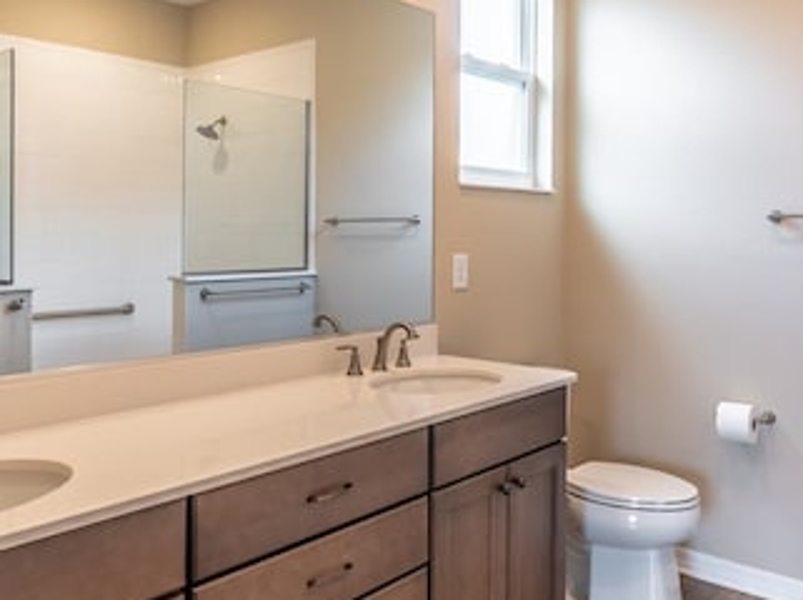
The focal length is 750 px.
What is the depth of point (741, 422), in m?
2.582
